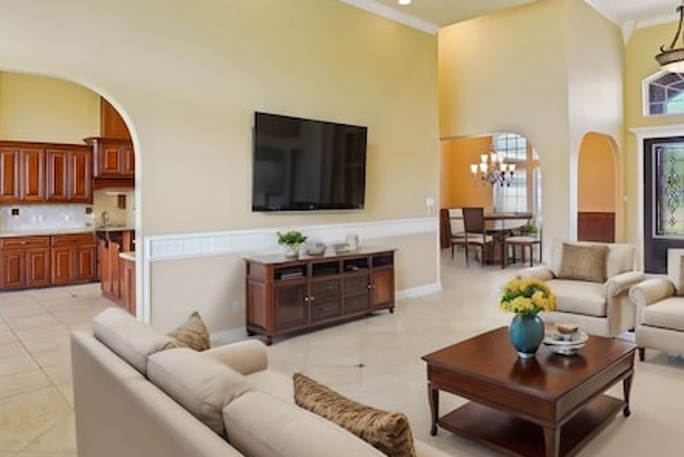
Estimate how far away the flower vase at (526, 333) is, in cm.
297.3
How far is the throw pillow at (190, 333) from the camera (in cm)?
248.0
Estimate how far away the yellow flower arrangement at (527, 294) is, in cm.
305.1
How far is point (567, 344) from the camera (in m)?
3.053
